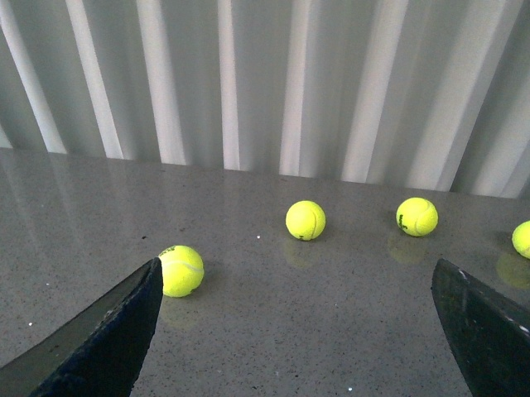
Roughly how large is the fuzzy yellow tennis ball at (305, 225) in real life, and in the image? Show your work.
True size ≈ 6.6 cm
Opposite edges: (305, 200), (305, 240)
Size in pixels = 240 - 200 = 40 px
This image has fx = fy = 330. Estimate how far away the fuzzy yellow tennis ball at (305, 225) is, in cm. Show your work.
Distance = focal length * true size / size in pixels = 330 * 6.6 / 40 = 54.5 cm
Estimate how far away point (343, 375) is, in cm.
36.1
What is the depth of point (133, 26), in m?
0.653
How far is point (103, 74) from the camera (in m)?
0.694
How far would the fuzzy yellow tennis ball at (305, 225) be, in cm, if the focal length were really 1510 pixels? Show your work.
Distance = focal length * true size / size in pixels = 1510 * 6.6 / 40 = 249.2 cm
